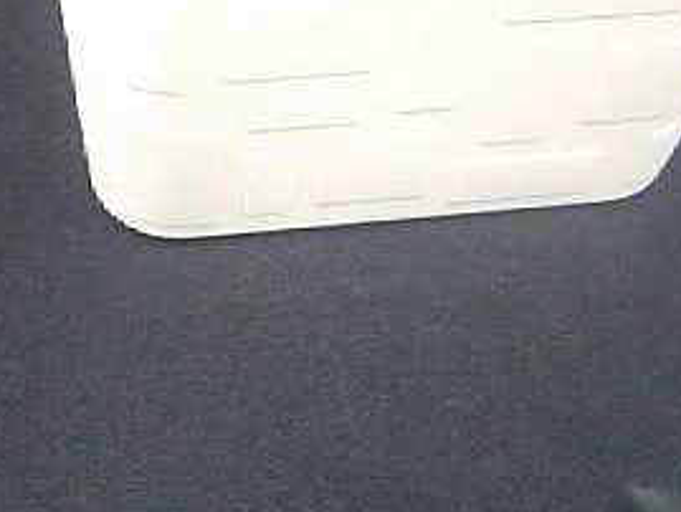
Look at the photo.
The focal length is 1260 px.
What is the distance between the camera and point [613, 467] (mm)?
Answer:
The range from the camera to point [613, 467] is 404 millimeters.
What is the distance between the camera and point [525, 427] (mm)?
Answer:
The range from the camera to point [525, 427] is 410 millimeters.
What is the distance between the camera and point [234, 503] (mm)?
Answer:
The range from the camera to point [234, 503] is 382 millimeters.
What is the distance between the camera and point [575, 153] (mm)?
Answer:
The range from the camera to point [575, 153] is 440 millimeters.
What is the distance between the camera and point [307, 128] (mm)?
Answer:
The range from the camera to point [307, 128] is 401 millimeters.
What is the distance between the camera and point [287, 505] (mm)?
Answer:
The range from the camera to point [287, 505] is 383 millimeters.
